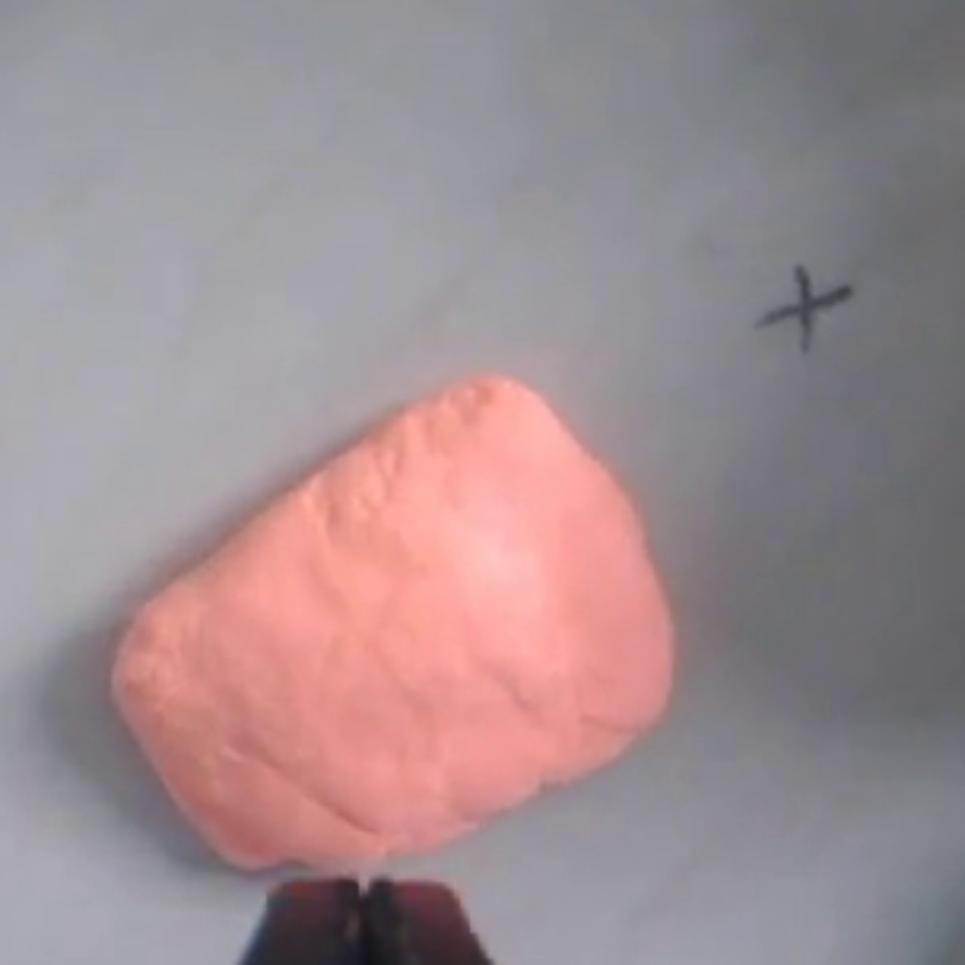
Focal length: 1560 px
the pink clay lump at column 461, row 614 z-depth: 0.168 meters
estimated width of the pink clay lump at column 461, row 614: 0.042 meters
